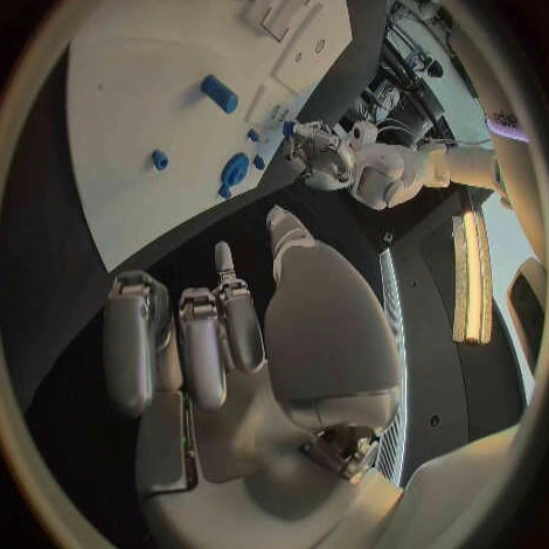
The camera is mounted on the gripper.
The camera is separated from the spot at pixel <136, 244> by 18 centimetres.
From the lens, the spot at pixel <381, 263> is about 230 centimetres away.
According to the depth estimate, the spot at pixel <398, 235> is 220 centimetres from the camera.
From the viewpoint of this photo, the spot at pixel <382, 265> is 225 centimetres away.
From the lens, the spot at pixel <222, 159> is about 22 centimetres away.
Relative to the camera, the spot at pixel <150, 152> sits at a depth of 10 centimetres.
